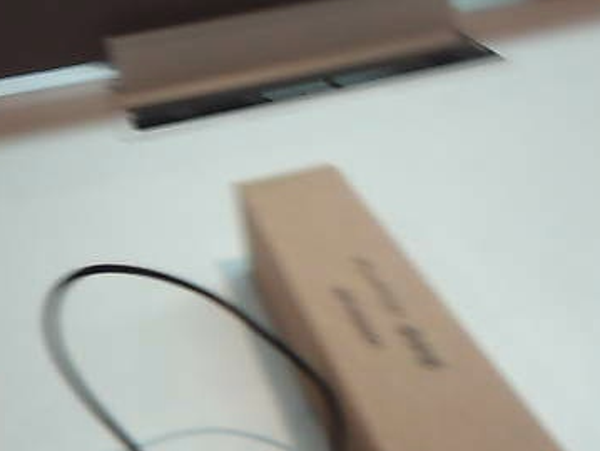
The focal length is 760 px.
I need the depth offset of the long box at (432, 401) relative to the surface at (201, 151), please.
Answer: Something like -34.8 cm.
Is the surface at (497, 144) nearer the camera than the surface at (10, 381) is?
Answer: No
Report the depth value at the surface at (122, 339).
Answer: 45.0 cm from the camera.
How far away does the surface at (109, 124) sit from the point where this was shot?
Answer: It's roughly 71.1 cm from the lens.
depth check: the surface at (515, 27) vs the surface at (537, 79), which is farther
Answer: I think the surface at (515, 27).
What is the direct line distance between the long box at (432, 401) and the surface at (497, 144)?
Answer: Roughly 37.6 cm in a straight line.
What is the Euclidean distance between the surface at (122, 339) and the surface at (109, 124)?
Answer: I'd say 31.7 cm.
